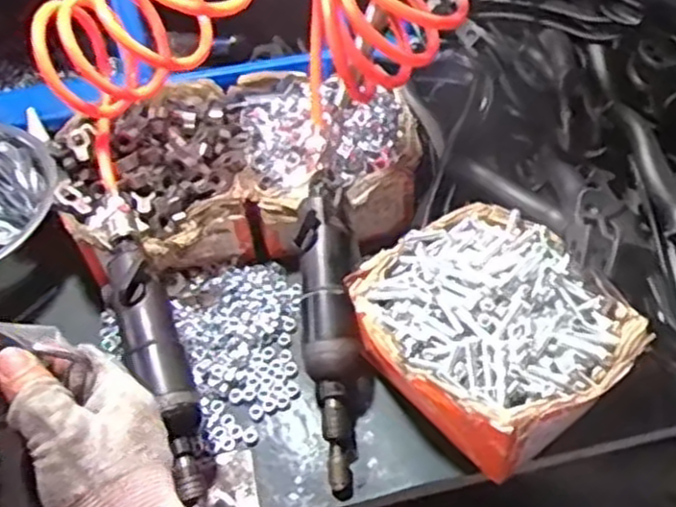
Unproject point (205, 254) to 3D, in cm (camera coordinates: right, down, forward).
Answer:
(-10.4, 0.1, 59.5)

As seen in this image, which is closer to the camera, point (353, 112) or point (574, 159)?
point (574, 159)

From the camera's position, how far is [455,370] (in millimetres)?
461

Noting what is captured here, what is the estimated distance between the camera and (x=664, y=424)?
0.510m

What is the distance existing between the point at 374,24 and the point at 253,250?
0.213m

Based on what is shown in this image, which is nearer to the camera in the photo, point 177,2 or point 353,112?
point 177,2

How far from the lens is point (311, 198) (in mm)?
553

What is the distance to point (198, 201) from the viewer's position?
57.2cm

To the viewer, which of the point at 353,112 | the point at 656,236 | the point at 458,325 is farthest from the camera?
the point at 353,112

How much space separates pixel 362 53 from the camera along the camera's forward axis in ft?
1.705

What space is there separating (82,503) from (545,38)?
1.590 feet

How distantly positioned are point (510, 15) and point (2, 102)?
18.42 inches

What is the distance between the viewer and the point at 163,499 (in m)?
0.354

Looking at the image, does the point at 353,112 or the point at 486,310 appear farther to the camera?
the point at 353,112

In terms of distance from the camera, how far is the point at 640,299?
516 mm

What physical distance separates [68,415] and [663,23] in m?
0.513

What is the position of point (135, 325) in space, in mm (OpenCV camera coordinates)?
(-133, 47, 495)

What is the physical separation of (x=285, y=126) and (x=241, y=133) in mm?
37

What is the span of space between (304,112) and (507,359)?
278mm

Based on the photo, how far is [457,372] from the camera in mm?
462

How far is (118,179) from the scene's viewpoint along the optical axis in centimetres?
57.0

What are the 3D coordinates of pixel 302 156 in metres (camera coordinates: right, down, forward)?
(-0.027, -0.078, 0.593)

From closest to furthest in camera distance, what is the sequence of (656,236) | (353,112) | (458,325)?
(458,325)
(656,236)
(353,112)
